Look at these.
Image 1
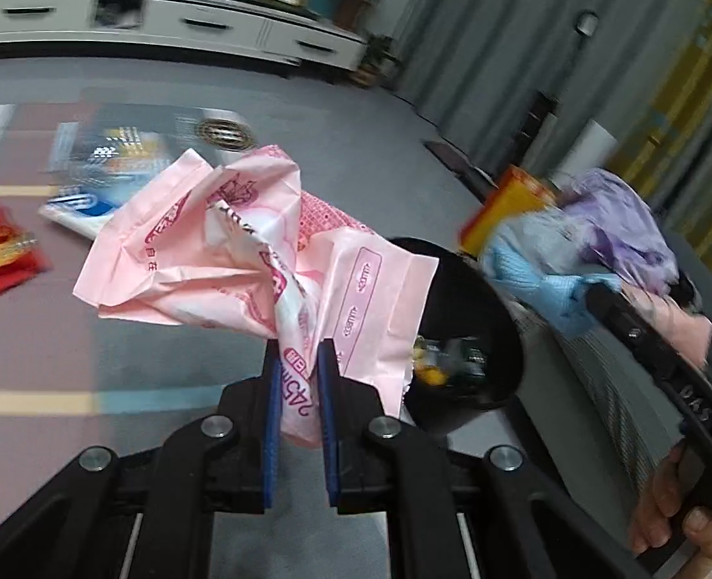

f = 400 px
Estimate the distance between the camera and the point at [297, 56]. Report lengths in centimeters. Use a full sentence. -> The point at [297, 56] appears at a camera distance of 178 cm.
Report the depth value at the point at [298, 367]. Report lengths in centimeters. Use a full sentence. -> The camera is separated from the point at [298, 367] by 11 cm.
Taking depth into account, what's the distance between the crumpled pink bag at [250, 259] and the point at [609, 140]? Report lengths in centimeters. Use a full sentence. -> The estimated distance from the point at [609, 140] to the crumpled pink bag at [250, 259] is 184 cm.
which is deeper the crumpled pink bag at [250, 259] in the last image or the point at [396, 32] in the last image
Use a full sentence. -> Depth comparison of the crumpled pink bag at [250, 259] in the last image and the point at [396, 32] in the last image: the farther is the point at [396, 32] in the last image.
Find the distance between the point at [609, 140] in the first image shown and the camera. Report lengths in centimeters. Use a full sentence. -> The image puts the point at [609, 140] in the first image shown at a depth of 139 cm.
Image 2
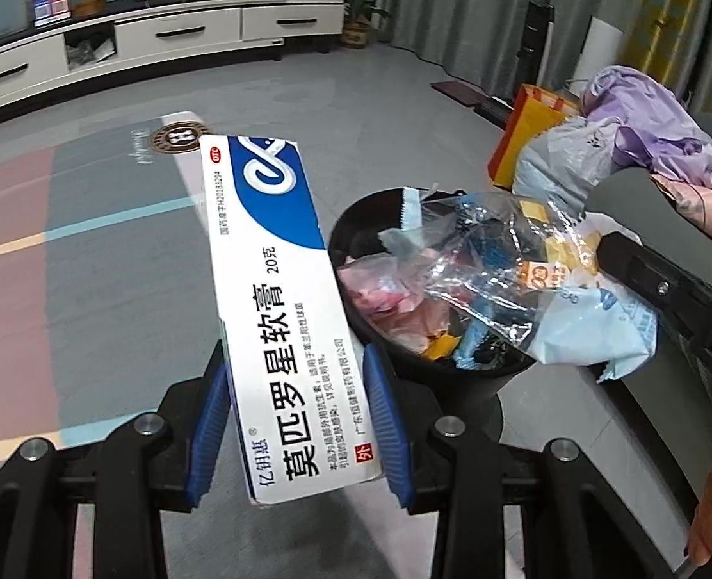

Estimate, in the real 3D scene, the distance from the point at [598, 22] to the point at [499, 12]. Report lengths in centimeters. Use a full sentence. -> The real-world distance between the point at [598, 22] and the point at [499, 12] is approximately 72 cm.
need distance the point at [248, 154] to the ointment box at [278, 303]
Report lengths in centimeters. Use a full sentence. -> From the point at [248, 154] to the ointment box at [278, 303] it is 6 cm.
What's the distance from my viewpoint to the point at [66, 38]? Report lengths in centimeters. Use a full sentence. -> The distance between the lens and the point at [66, 38] is 106 cm.
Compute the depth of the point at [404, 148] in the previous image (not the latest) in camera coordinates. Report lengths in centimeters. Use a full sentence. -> The camera sees the point at [404, 148] in the previous image (not the latest) at a depth of 189 cm.
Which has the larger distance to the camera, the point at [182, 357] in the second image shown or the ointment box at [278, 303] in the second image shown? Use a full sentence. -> Given the point at [182, 357] in the second image shown and the ointment box at [278, 303] in the second image shown, the farther one from the lens is the point at [182, 357] in the second image shown.
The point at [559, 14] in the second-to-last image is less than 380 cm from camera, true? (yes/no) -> Yes
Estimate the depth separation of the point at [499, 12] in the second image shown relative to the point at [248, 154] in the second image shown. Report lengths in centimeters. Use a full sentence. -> The difference in camera distance, the point at [499, 12] in the second image shown minus the point at [248, 154] in the second image shown, is 150 cm.
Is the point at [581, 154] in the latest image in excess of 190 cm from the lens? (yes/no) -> No
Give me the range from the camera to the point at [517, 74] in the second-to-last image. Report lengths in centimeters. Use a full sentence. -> The range from the camera to the point at [517, 74] in the second-to-last image is 185 cm.
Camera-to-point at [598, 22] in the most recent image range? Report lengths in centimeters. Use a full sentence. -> Measured from the camera, the point at [598, 22] in the most recent image is 109 cm away.
